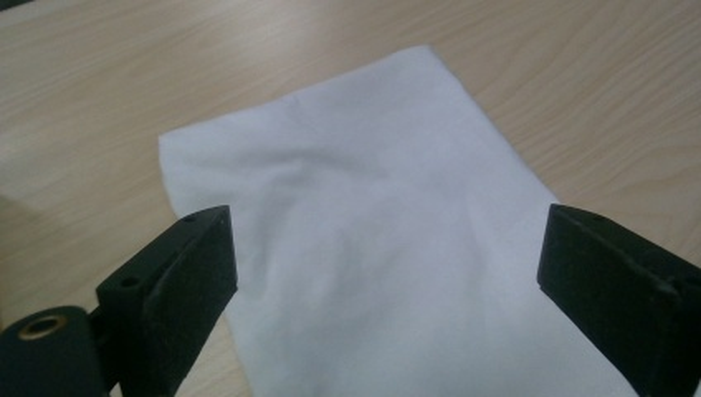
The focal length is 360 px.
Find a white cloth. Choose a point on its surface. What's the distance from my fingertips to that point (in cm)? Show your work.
Where the fingertips would meet: pixel (381, 222), depth ≈ 11.4 cm
White cloth: pixel (381, 191), depth ≈ 18.4 cm
Ahead = object depth - fingertip depth = 18.4 - 11.4 = 7.0 cm
Right of the fingertips ≈ 0.6 cm
Down from the fingertips ≈ -1.1 cm
Total distance = √(ahead² + right² + down²) = √(7.0² + 0.6² + (-1.1)²) = 7.1 cm
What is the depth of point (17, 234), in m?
0.185
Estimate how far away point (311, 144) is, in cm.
19.1
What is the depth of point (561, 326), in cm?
15.5
